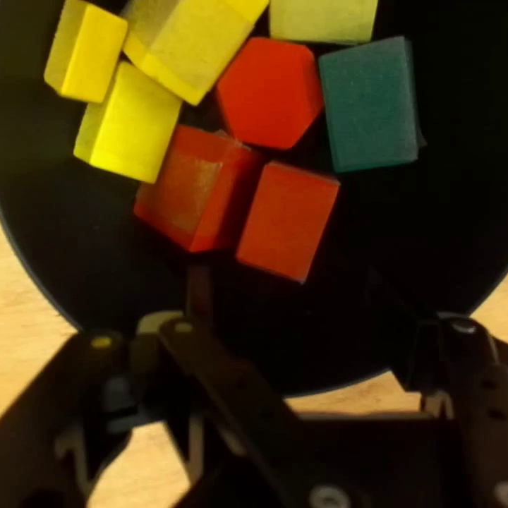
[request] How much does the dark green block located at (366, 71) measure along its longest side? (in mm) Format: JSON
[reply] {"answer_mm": 40}
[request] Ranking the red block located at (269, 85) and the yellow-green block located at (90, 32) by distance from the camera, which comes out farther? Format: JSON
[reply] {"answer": "red block"}
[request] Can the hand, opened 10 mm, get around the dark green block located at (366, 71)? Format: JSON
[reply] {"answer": false}
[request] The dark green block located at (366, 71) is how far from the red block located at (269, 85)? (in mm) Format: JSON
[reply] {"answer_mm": 32}
